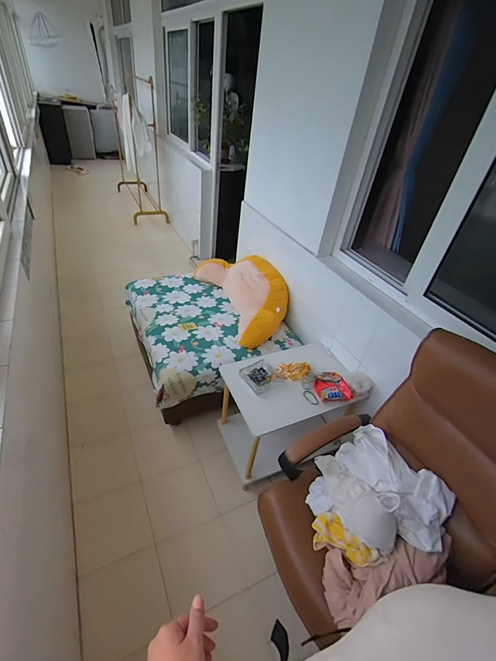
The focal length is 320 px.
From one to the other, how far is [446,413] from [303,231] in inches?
41.30

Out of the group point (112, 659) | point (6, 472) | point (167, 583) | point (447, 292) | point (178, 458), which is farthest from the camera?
point (178, 458)

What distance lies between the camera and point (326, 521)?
1.00 m

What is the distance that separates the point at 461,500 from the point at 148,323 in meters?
1.51

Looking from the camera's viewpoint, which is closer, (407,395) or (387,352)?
(407,395)

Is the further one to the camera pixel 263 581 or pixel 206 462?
pixel 206 462

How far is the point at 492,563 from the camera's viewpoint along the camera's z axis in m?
0.91

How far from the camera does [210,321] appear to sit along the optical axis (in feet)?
5.84

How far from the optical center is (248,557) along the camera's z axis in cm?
129.4

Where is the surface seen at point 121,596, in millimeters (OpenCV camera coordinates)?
(-459, 970, 1161)

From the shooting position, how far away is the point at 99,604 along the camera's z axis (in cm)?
112.9

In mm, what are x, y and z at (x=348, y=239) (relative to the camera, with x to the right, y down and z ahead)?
(480, -439, 1531)

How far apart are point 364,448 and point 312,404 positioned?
281 mm

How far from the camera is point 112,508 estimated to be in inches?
52.72

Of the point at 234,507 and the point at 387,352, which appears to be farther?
the point at 234,507

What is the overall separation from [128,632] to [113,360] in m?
1.35

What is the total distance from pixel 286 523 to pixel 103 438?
3.467 ft

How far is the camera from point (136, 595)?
1173 millimetres

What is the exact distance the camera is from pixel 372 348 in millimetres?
1353

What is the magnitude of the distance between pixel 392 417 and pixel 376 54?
1.41 metres

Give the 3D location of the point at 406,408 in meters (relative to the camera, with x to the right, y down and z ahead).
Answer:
(0.541, 0.267, 1.091)

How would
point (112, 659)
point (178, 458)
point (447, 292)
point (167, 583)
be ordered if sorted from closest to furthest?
point (112, 659) → point (167, 583) → point (447, 292) → point (178, 458)

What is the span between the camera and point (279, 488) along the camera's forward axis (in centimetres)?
110.6
